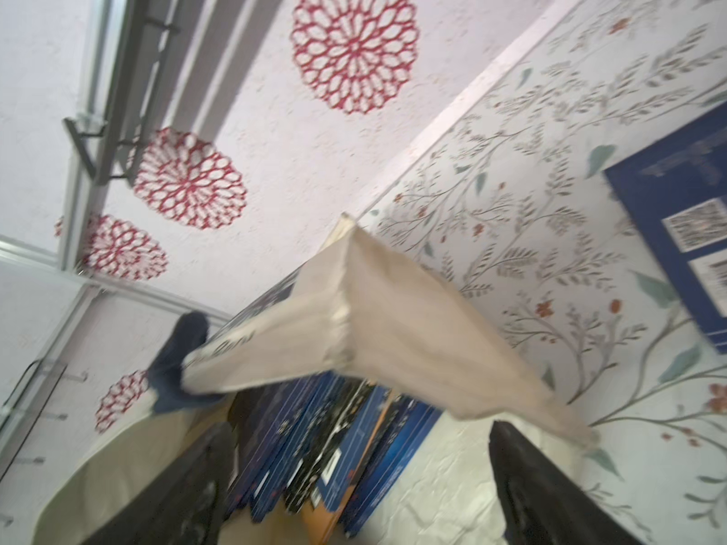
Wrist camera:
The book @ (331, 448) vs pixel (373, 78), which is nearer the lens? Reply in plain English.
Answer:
The book @ (331, 448), I think.
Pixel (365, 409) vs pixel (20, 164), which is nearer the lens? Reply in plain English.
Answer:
Pixel (365, 409), I think.
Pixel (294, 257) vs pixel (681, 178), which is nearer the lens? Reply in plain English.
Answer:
Pixel (681, 178), I think.
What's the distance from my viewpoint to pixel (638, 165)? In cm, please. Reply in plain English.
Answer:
The camera is 23.0 cm from pixel (638, 165).
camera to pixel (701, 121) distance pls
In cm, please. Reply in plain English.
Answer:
21.4 cm, roughly.
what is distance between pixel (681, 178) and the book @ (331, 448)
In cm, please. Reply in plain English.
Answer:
Close to 33.9 cm.
